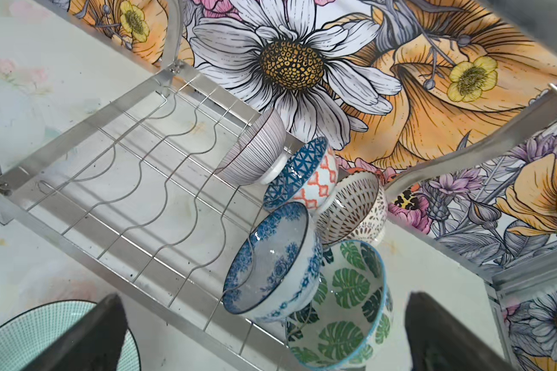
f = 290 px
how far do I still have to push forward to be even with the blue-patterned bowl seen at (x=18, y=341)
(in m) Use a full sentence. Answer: In the gripper's forward direction, the gap from the tips to the blue-patterned bowl seen at (x=18, y=341) measures 0.065m.
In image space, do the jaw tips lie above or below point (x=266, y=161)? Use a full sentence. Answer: In the picture, the jaw tips are below point (x=266, y=161).
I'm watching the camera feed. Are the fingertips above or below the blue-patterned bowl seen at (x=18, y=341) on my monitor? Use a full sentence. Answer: In the image, the fingertips are above the blue-patterned bowl seen at (x=18, y=341).
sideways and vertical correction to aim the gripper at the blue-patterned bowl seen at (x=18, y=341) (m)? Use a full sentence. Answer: To center the blue-patterned bowl seen at (x=18, y=341) on the tool axis, the gripper moves 0.176m left and 0.122m down.
